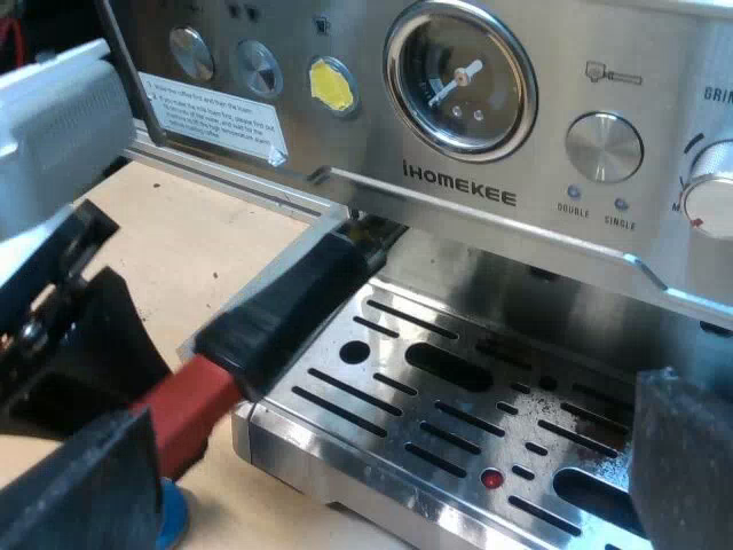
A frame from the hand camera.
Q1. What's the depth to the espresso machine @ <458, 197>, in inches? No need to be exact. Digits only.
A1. 9

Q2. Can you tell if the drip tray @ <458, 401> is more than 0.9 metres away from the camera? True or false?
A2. false

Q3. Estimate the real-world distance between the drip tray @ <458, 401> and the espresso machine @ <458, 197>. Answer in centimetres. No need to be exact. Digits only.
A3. 20

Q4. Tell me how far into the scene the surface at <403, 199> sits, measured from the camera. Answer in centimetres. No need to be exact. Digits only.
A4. 23

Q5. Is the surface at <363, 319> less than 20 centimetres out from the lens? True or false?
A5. false

